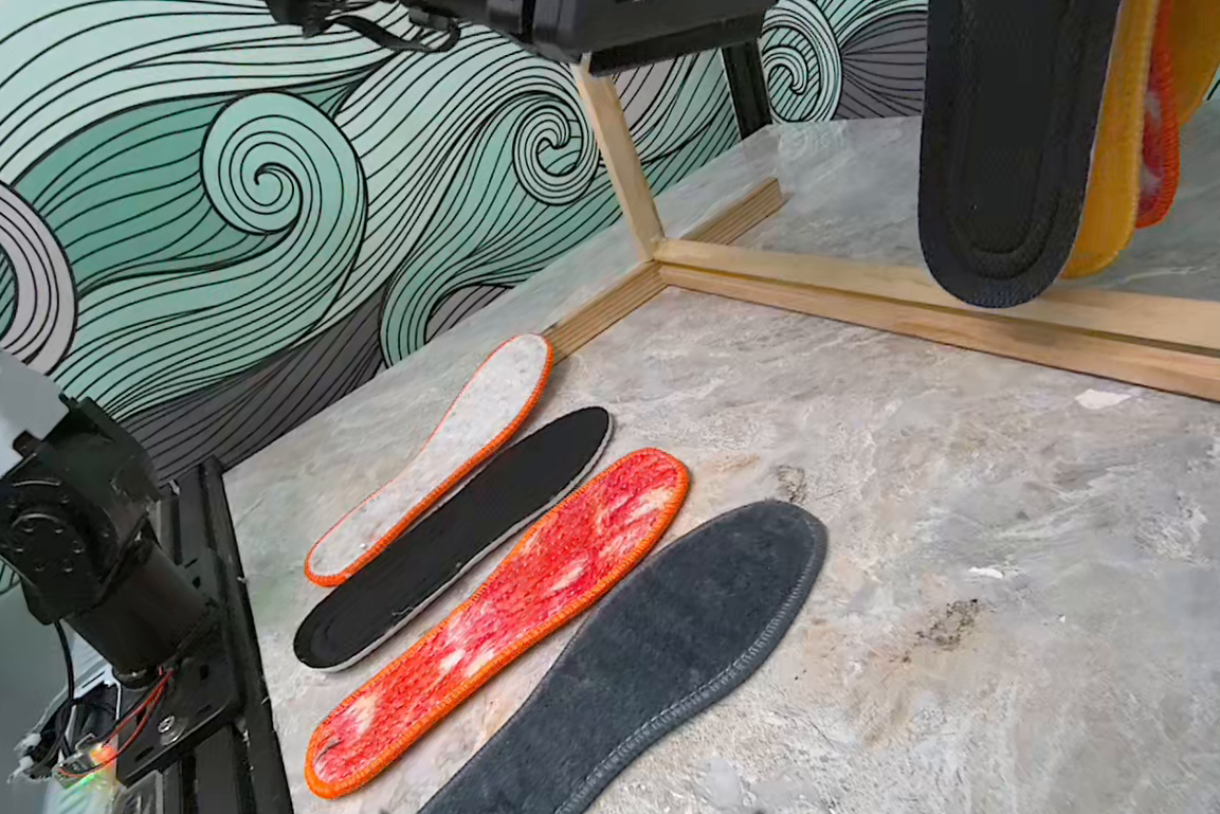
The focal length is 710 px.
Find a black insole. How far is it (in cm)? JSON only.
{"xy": [539, 470], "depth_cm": 47.3}
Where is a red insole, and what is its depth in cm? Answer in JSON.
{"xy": [595, 536], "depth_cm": 39.6}
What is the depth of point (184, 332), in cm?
70.6
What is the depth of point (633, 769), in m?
0.284
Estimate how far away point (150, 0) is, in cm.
61.0
